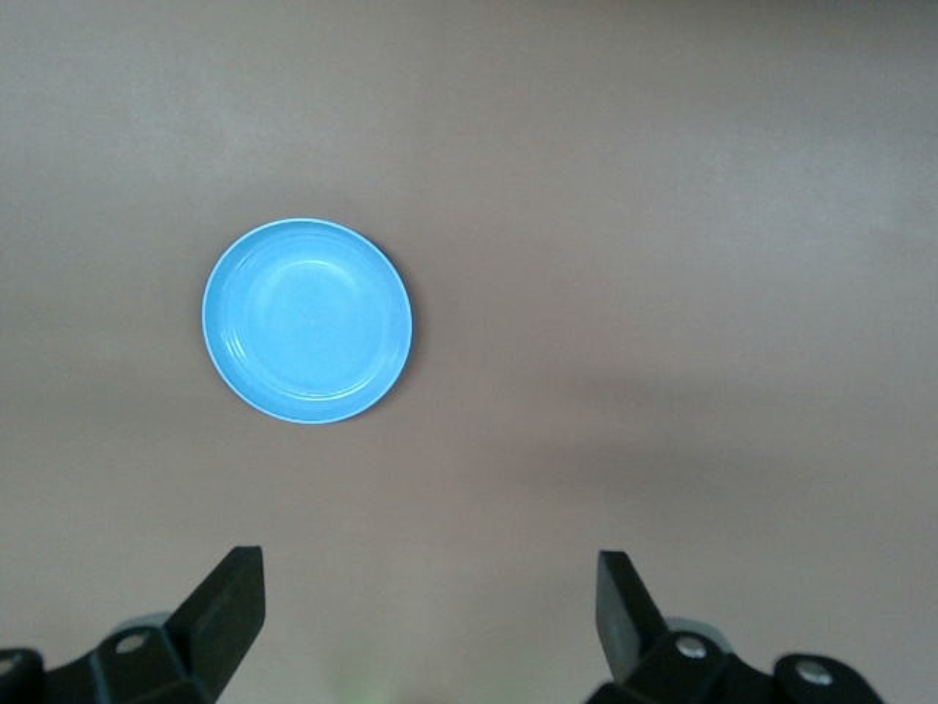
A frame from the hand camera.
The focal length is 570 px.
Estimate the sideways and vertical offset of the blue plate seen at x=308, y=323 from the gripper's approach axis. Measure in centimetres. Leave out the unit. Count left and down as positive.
15, -4
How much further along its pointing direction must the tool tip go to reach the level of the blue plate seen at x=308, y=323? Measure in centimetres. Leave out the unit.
40
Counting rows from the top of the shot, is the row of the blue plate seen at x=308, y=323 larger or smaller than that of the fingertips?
smaller
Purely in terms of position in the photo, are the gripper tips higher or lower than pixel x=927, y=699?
higher
